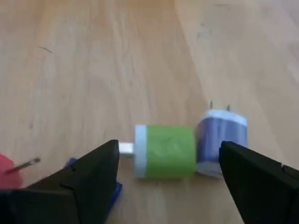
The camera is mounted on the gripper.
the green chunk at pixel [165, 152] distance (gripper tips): 0.004 metres
